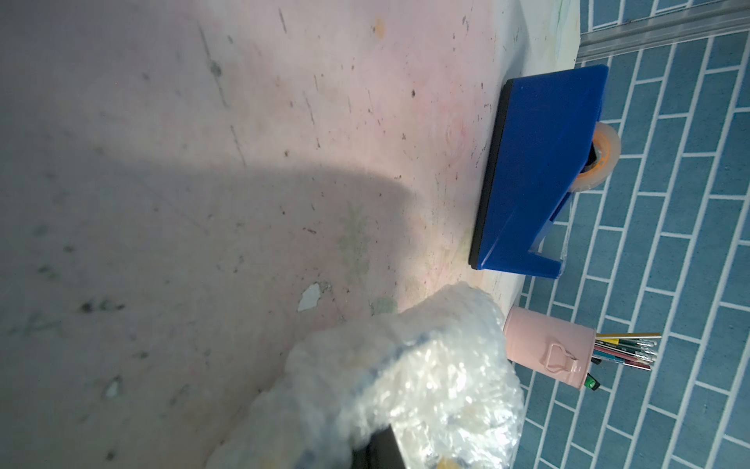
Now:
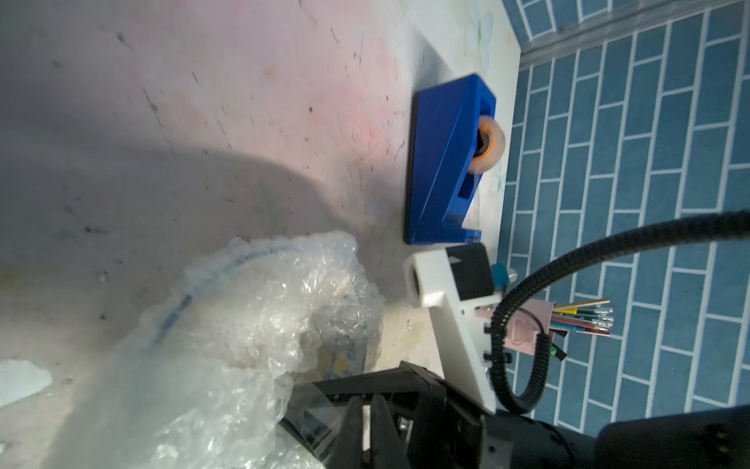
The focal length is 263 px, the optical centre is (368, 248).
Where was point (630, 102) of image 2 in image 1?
[695, 115]
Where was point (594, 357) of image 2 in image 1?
[619, 384]
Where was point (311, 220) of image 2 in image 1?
[395, 250]
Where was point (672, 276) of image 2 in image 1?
[718, 311]
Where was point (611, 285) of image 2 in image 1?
[647, 312]
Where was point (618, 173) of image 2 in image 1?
[672, 193]
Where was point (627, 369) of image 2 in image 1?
[654, 400]
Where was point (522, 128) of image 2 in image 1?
hidden
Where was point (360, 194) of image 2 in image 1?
[442, 211]
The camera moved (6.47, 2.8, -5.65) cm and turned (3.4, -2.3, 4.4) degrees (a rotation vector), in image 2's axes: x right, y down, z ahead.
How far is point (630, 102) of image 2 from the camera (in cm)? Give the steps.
Same point in image 1: (695, 115)
Lens distortion: small, but non-square pixels can throw off triangulation
Depth by eye ≈ 49.1 cm
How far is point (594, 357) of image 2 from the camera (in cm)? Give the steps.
Same point in image 1: (619, 384)
Lens distortion: small, but non-square pixels can throw off triangulation
Depth by eye ≈ 51.4 cm
